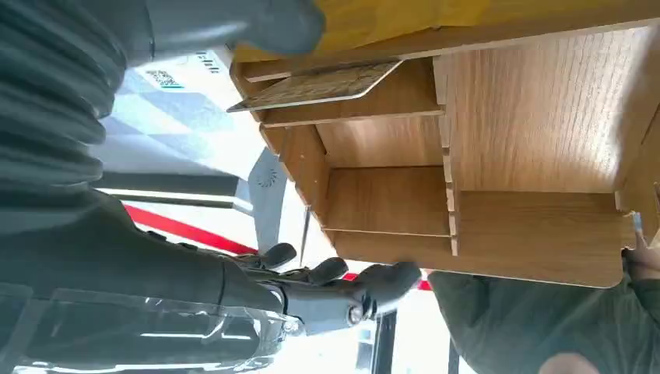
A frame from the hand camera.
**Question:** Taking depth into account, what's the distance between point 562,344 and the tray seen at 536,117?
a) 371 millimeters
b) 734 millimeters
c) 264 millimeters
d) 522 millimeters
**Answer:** b

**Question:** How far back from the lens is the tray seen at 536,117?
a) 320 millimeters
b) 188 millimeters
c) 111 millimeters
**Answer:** b

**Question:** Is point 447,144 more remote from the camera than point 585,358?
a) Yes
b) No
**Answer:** b

